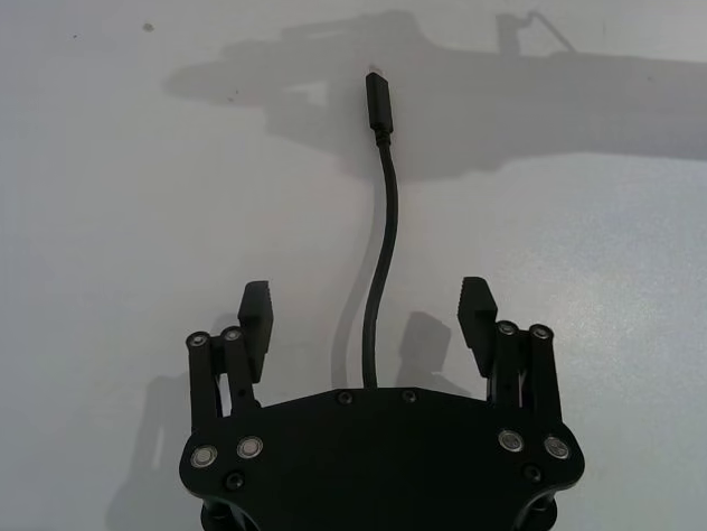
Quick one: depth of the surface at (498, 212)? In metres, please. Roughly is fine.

0.21 m

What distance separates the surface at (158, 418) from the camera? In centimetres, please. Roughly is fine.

18 cm

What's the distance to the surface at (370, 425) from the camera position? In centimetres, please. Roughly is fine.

11 cm

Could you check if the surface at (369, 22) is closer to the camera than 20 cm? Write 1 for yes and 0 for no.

0

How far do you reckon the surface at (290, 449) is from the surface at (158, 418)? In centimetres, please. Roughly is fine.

11 cm

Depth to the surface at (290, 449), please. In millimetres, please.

101 mm

